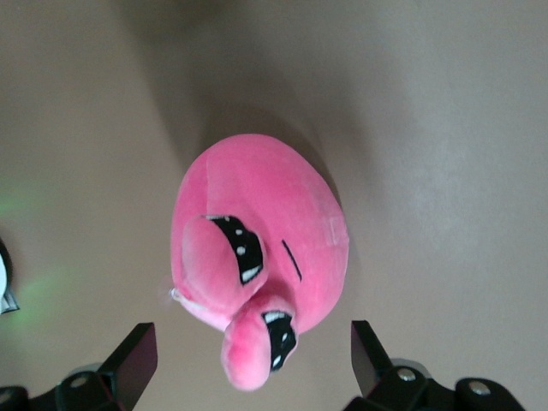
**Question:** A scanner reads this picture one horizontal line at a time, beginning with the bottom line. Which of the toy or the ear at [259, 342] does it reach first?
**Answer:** the ear

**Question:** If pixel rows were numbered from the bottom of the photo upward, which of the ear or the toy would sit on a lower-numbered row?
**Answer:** the ear

